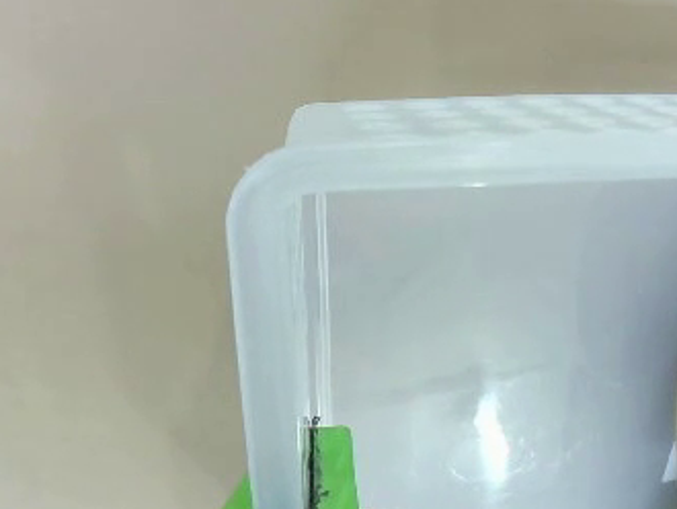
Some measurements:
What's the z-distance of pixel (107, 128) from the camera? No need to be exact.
Around 19 centimetres
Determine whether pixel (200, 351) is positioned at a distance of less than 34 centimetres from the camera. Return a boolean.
True
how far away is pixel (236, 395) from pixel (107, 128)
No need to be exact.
Around 9 centimetres
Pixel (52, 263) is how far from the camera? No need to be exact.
Around 21 centimetres
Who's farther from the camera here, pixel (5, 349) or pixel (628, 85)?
Pixel (5, 349)
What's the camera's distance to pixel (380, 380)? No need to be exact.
Around 20 centimetres
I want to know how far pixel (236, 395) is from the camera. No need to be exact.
Around 22 centimetres
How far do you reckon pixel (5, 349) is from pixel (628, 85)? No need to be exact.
Around 20 centimetres
